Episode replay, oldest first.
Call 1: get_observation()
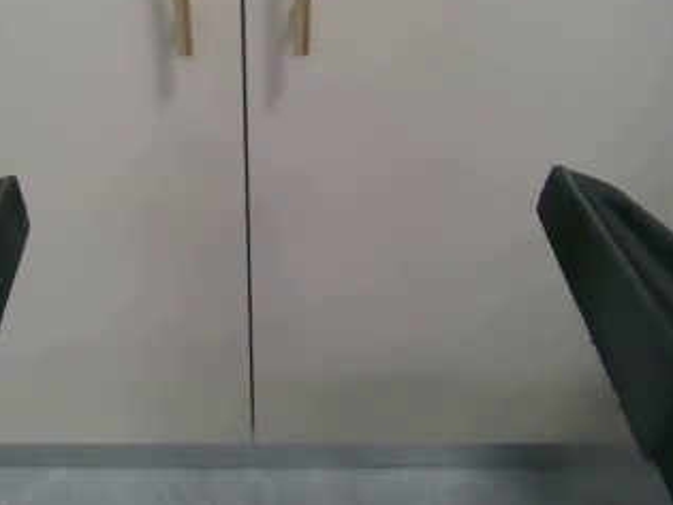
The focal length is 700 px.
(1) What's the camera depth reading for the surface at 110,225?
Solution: Around 57.3 cm.
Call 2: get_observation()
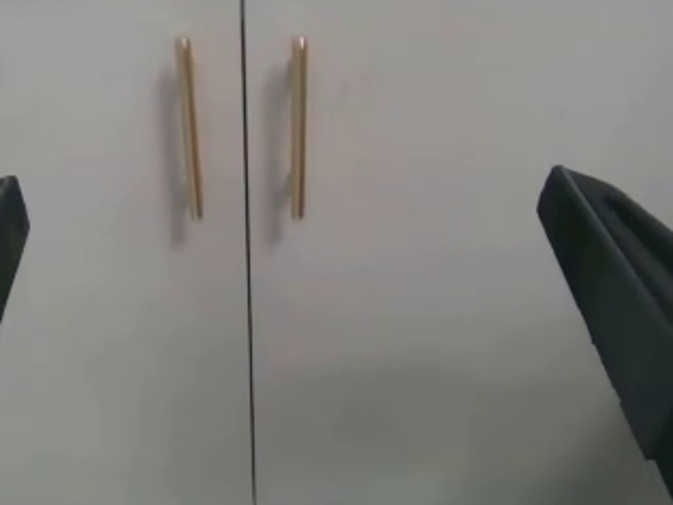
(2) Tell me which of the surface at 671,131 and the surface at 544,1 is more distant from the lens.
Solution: The surface at 671,131.
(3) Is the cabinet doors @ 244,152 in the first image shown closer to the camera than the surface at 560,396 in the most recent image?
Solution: Yes.
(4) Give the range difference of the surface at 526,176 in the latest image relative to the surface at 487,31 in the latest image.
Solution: Around 8.1 cm.
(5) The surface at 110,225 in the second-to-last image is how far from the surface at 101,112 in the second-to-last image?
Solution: Around 10.6 cm.
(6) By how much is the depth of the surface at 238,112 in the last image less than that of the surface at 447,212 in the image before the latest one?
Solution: 7.9 cm.
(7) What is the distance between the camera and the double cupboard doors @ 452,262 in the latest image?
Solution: Around 63.5 cm.
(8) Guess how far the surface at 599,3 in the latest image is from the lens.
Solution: Around 50.5 cm.
